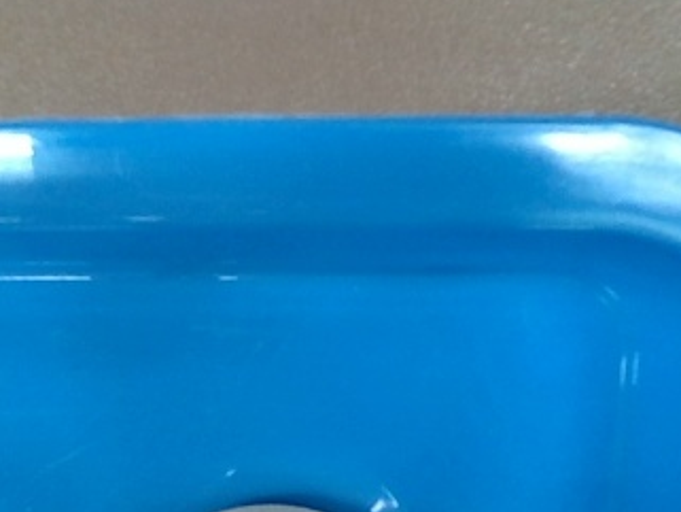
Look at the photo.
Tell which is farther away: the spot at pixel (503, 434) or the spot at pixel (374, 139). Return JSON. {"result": "spot at pixel (503, 434)"}
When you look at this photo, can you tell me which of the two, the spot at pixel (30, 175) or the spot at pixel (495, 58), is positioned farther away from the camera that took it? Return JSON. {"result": "spot at pixel (495, 58)"}
